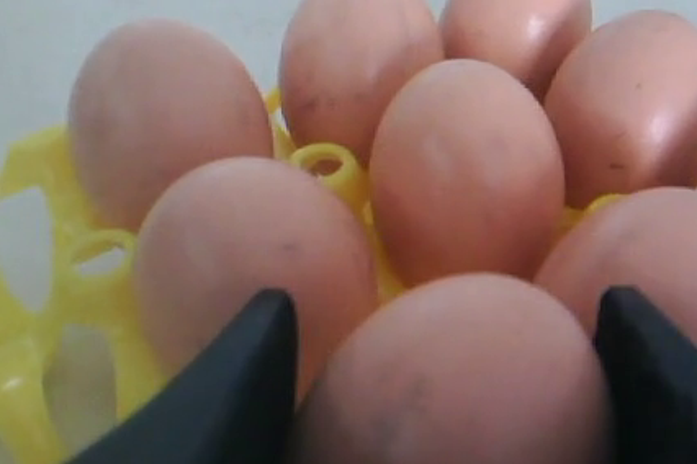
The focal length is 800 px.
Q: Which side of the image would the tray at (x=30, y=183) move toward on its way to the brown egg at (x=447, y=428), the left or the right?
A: right
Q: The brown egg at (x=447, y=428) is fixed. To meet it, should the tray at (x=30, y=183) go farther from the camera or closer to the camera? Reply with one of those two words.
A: closer
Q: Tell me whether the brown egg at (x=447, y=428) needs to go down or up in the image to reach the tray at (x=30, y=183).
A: up
